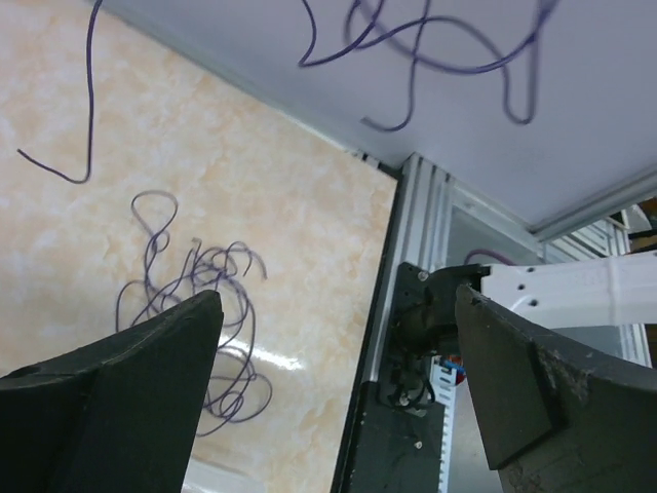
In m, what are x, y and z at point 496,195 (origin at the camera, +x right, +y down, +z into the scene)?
(0.295, -0.093, 0.725)

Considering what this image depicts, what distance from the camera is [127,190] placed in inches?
17.24

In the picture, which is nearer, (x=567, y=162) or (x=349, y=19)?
(x=349, y=19)

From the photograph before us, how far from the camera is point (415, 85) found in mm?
582

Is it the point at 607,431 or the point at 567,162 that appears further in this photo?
the point at 567,162

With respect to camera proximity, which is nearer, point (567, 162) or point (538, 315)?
point (538, 315)

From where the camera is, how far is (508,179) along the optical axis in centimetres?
68.5

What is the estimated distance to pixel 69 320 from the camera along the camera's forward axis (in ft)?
1.200

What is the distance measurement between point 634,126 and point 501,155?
0.579ft

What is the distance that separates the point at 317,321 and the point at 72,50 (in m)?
0.437

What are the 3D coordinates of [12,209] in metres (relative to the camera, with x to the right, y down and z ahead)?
(-0.307, -0.036, 0.379)

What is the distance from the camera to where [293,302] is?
478 mm

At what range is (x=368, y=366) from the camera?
48.8 centimetres

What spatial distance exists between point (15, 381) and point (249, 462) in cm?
37.6

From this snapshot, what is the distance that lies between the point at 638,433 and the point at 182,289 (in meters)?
0.420

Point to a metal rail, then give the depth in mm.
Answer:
(412,235), 608 mm

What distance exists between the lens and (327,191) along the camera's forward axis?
571 mm

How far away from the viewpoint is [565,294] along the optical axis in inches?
14.23
